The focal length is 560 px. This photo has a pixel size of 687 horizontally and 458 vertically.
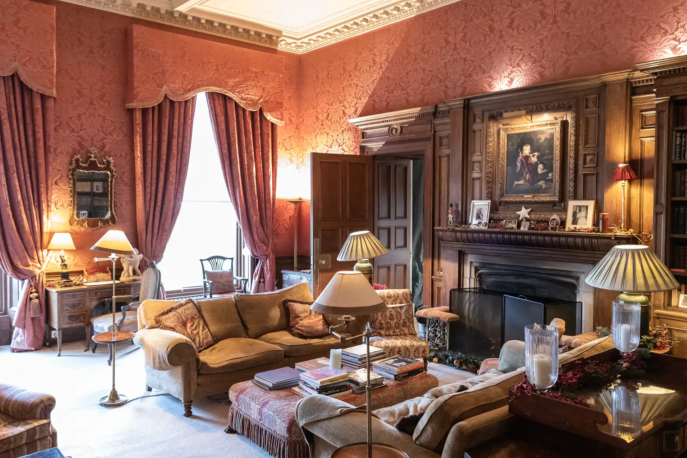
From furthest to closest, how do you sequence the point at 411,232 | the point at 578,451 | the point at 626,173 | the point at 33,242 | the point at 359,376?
the point at 411,232 > the point at 33,242 > the point at 626,173 > the point at 359,376 > the point at 578,451

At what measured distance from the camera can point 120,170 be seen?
7311 millimetres

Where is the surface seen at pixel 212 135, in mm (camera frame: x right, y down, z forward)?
(-1944, -1378, 8232)

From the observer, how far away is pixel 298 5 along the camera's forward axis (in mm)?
7345

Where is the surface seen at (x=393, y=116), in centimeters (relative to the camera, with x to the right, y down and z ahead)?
(64, -146, 721)

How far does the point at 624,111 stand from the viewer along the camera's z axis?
5.04 m

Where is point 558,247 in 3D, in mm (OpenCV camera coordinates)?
(2100, 183, 5459)

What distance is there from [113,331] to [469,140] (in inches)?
167

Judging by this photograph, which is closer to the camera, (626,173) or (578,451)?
(578,451)

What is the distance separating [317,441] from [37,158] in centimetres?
522

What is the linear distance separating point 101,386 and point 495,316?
398cm

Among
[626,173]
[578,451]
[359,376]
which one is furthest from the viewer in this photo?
[626,173]

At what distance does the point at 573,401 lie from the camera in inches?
99.4

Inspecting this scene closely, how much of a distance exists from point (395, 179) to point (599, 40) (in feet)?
11.4

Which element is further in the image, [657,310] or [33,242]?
[33,242]

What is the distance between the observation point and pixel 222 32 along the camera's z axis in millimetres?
8170

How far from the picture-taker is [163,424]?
4.44 meters

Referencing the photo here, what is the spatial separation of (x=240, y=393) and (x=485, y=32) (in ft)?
15.6

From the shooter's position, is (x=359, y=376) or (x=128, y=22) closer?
(x=359, y=376)

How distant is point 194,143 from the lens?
8199mm

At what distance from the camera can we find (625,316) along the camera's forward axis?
3104 millimetres

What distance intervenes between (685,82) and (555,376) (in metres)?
3.08

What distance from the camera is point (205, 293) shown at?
8009 mm
